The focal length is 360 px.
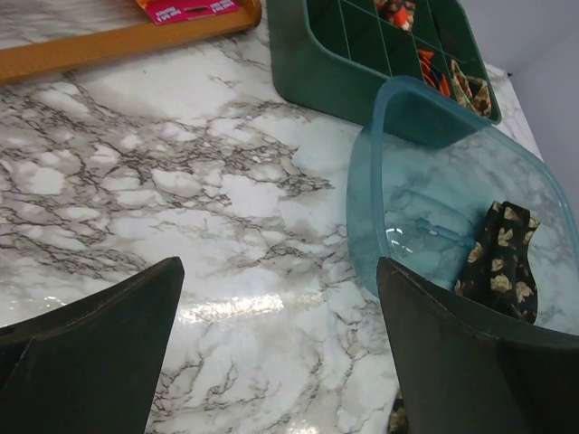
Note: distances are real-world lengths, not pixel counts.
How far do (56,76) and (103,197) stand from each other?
0.348 feet

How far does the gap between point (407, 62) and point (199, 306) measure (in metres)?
0.392

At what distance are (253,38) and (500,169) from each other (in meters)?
0.457

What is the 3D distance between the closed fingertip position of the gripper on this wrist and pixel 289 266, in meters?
0.174

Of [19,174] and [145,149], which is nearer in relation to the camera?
[19,174]

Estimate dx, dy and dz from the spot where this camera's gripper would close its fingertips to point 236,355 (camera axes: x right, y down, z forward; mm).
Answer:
(-36, 84, 121)

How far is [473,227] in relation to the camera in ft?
1.613

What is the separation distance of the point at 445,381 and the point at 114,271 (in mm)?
230

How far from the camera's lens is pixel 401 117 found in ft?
1.360

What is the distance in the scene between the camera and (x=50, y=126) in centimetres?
25.9

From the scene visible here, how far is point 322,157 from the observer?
1.277 ft

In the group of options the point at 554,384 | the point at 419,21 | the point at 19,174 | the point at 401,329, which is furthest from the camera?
the point at 419,21

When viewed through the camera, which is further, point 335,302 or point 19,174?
point 335,302

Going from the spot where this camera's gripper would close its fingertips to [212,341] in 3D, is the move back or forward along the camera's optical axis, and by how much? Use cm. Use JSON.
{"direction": "forward", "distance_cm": 11.6}

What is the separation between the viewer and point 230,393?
0.848 ft

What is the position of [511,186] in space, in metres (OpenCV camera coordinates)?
(0.371, -0.059, 0.593)

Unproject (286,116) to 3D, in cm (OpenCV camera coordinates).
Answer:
(-0.6, -11.4, 38.3)

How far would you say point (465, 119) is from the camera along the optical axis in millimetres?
413

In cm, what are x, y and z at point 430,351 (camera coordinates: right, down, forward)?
(3.7, 3.4, 9.3)

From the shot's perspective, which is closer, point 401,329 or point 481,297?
point 401,329

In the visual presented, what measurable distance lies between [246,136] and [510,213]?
1.182ft

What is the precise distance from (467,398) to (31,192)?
27.6 centimetres

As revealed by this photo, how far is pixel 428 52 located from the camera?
47.4 centimetres

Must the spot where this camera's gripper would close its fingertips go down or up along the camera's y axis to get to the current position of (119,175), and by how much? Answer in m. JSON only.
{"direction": "up", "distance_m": 0.054}

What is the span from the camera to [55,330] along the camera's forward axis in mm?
76

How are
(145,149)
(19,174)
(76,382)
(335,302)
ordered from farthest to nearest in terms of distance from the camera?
(335,302), (145,149), (19,174), (76,382)

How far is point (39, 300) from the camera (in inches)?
8.68
